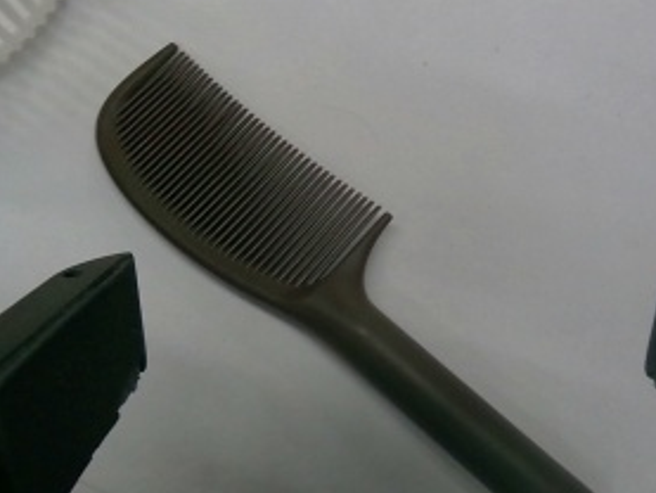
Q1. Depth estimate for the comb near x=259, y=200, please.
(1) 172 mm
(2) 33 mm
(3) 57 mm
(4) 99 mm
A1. 1

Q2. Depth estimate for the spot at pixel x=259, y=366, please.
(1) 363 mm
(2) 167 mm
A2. 2

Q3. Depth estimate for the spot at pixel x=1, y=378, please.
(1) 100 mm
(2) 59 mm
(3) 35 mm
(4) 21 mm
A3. 2

